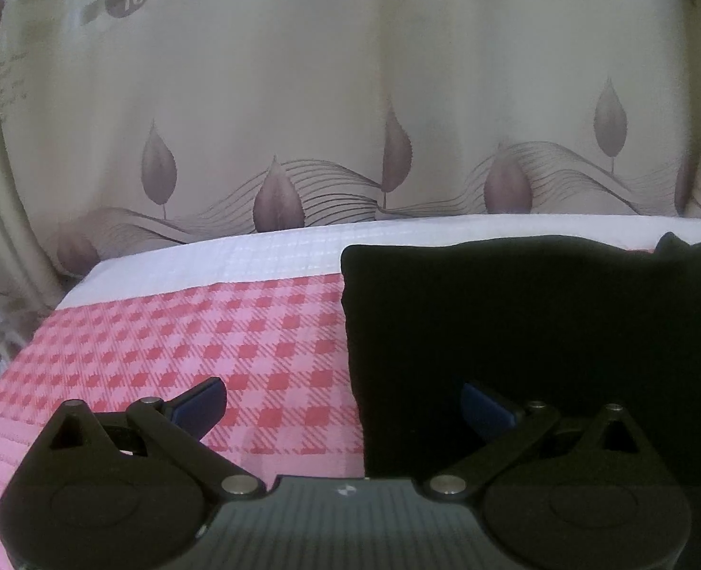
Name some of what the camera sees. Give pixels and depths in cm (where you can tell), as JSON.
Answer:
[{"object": "bedspread", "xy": [197, 341], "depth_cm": 22.7}, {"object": "cream curtain", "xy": [302, 122], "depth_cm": 30.6}, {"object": "black garment", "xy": [539, 350]}]

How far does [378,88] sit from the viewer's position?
0.905 feet

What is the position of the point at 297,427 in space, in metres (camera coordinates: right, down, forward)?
(-0.026, 0.070, 0.163)

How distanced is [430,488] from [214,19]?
1.225 feet

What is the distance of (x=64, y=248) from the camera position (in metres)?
0.349

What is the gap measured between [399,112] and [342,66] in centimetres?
6.6

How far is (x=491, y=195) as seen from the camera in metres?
0.335

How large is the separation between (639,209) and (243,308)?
17.84 inches

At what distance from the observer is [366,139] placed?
0.307 meters

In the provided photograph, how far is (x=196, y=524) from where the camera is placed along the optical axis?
1.79 inches

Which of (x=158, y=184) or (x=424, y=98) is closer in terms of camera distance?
(x=424, y=98)

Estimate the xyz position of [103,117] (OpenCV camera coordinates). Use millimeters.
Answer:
(-275, -191, 290)

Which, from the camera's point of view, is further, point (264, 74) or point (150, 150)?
point (150, 150)

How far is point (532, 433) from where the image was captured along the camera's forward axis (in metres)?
0.076

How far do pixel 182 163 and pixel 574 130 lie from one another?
41.7 cm

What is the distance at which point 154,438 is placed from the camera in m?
0.069

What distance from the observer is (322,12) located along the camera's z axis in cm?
24.1

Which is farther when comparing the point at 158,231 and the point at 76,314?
the point at 158,231
